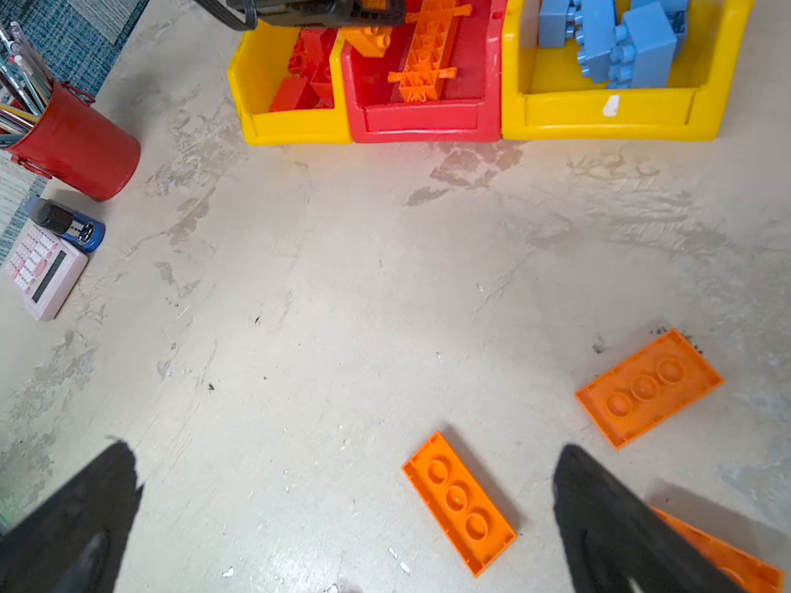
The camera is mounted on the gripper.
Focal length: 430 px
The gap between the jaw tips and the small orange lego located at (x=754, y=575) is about 228 mm.
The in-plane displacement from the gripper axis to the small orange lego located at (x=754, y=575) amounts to 184 mm right and 126 mm down.
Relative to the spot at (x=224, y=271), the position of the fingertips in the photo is lower.
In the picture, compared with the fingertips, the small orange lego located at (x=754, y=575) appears lower.
